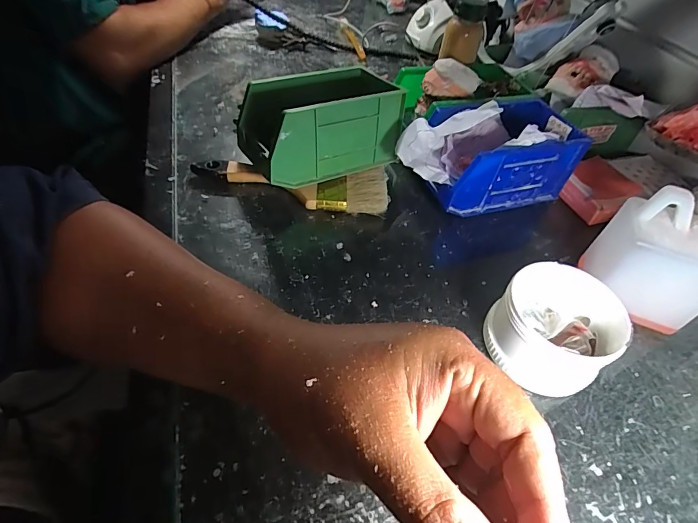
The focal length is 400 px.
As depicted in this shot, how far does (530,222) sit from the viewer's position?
47.0 cm

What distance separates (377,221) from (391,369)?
288 mm

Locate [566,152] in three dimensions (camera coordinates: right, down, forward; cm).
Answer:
(24.0, -12.0, 43.8)

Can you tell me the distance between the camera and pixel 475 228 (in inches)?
17.83

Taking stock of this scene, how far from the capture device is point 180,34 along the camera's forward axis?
0.659 metres

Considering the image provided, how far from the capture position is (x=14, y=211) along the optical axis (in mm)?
256

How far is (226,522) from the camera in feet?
0.815

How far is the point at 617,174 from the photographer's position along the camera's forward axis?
1.630 feet

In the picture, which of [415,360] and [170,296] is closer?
[415,360]

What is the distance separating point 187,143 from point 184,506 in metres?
0.418

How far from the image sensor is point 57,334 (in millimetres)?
256

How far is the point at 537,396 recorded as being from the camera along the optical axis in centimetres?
32.4

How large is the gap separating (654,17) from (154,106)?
66.6 cm

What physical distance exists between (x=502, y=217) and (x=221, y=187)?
32.8 cm

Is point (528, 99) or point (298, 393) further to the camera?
point (528, 99)

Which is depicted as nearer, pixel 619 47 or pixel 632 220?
pixel 632 220

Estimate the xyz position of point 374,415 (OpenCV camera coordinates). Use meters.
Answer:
(0.010, 0.061, 0.157)

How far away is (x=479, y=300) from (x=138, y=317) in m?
0.292

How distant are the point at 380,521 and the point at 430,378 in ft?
0.494

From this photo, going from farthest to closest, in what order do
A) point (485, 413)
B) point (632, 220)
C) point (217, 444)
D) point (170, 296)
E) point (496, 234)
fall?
point (496, 234)
point (632, 220)
point (217, 444)
point (170, 296)
point (485, 413)

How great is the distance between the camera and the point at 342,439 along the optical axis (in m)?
0.156

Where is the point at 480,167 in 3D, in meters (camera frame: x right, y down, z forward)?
(0.136, -0.097, 0.411)

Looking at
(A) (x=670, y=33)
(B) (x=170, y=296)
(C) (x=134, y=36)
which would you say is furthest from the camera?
(C) (x=134, y=36)
